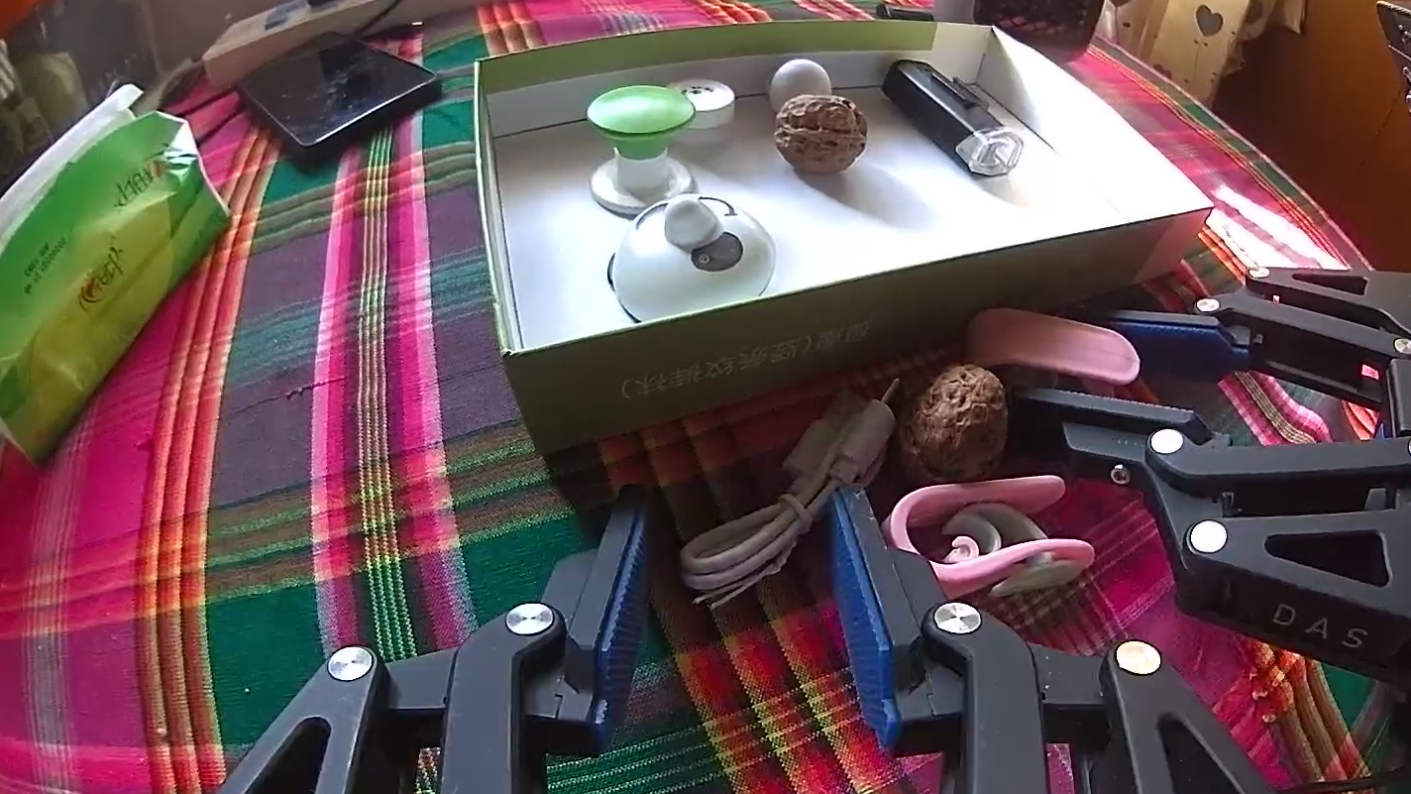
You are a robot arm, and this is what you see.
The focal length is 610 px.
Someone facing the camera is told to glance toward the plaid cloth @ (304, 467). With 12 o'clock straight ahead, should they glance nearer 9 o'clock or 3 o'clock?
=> 3 o'clock
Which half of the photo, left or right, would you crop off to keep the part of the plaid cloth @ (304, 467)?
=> right
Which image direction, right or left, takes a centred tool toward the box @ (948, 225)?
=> right
